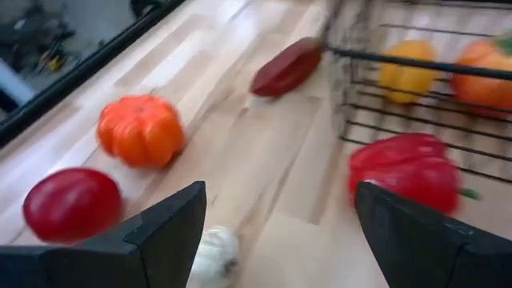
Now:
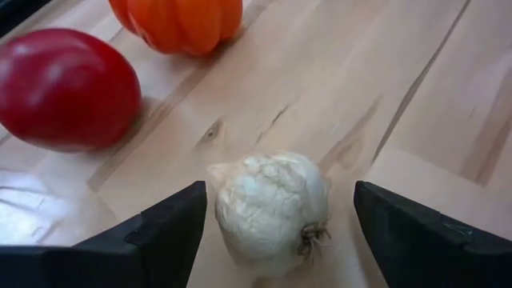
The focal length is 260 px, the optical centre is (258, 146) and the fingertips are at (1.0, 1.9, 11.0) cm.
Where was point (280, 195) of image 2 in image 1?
[211, 249]
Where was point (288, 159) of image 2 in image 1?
[215, 230]
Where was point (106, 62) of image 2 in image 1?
[101, 184]
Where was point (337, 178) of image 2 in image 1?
[248, 233]
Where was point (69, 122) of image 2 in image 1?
[78, 226]
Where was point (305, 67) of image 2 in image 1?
[227, 167]
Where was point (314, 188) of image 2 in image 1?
[229, 243]
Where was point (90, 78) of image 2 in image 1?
[92, 196]
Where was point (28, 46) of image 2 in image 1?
[54, 184]
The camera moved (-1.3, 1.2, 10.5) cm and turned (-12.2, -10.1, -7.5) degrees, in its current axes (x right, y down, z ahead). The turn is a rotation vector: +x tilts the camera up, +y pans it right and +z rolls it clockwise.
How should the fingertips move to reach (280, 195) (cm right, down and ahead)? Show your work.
Same point in image 1: (211, 249)
Lens distortion: small
Corrected for the turn = (211, 249) rotated by (12.2, 10.1, 7.5) degrees = (250, 184)
Shift in x = 250 - 280 = -30 px
Pixels from centre = 250 - 258 = -8 px
Depth = (focal length × move right - pixels from centre × move ahead) / shift = (260 × (-1.3) - (-8) × 10.5) / (-30) = (-338 - (-84)) / (-30) = -254 / (-30) = 8.5 cm
Right of the camera = (x - centre x) × depth / focal length = (280 - 258) × 8.5 / 260 = 0.7 cm
Down from the camera = (y - centre y) × depth / focal length = (195 - 146) × 8.5 / 260 = 1.6 cm
Offset = (right, down, depth) - fingertips = (0.7, 1.6, 8.5) - (1.0, 1.9, 11.0) = (-0.3, -0.3, -2.5) cm
Is that point where the fingertips would close? maybe
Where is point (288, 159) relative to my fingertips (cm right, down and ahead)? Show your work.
Same point in image 1: (215, 230)
Lens distortion: small
Corrected for the turn = (215, 230) rotated by (12.2, 10.1, 7.5) degrees = (256, 168)
Shift in x = 256 - 288 = -32 px
Pixels from centre = 256 - 258 = -2 px
Depth = (focal length × move right - pixels from centre × move ahead) / shift = (260 × (-1.3) - (-2) × 10.5) / (-32) = (-338 - (-21)) / (-32) = -317 / (-32) = 9.9 cm
Right of the camera = (x - centre x) × depth / focal length = (288 - 258) × 9.9 / 260 = 1.1 cm
Down from the camera = (y - centre y) × depth / focal length = (159 - 146) × 9.9 / 260 = 0.5 cm
Offset = (right, down, depth) - fingertips = (1.1, 0.5, 9.9) - (1.0, 1.9, 11.0) = (0.1, -1.4, -1.1) cm
Is that point where the fingertips would close? maybe
